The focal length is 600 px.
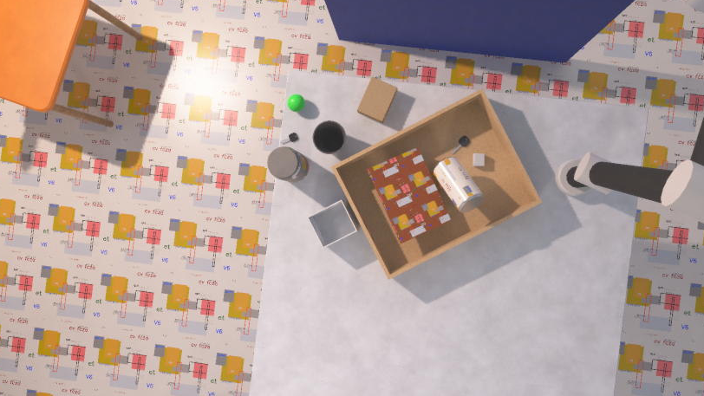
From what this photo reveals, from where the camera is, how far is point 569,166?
141.0 centimetres

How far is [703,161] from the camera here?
29.94 inches

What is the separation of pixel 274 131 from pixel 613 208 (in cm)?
142.4

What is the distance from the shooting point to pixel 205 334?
2459 mm

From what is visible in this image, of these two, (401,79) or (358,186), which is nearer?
(358,186)

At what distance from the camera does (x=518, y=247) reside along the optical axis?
145.0 centimetres

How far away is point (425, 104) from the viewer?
58.12 inches

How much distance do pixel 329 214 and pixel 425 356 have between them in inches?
16.66

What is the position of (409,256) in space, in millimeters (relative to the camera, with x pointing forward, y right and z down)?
(1469, 143, 146)

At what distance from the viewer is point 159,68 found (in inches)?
98.31

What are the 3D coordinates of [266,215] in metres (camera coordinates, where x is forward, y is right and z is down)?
(2.447, -0.349, 0.071)

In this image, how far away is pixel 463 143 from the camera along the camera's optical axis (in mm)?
1460

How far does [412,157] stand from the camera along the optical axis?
1425 millimetres

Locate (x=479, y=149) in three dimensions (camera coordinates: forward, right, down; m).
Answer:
(1.460, 0.314, -0.119)

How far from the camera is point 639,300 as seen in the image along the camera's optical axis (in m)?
2.316

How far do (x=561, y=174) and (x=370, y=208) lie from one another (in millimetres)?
464

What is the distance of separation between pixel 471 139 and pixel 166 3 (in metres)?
1.629

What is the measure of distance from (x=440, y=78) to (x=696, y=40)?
3.291 feet

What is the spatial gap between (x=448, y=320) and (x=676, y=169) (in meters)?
0.780
